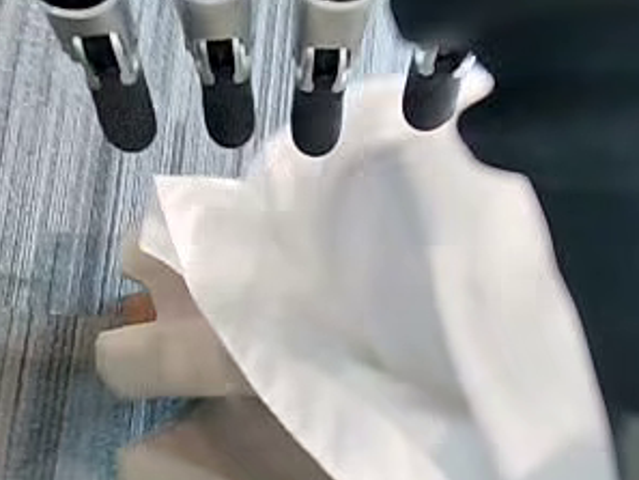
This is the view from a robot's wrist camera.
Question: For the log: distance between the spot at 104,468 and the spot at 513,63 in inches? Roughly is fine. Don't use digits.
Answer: Twenty-four inches

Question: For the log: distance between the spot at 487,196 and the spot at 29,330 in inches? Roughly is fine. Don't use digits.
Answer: Nineteen inches

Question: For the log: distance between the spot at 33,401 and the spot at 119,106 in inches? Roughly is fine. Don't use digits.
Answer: Nineteen inches

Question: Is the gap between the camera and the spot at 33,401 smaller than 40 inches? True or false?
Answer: True

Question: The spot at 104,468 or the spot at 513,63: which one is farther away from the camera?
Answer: The spot at 104,468

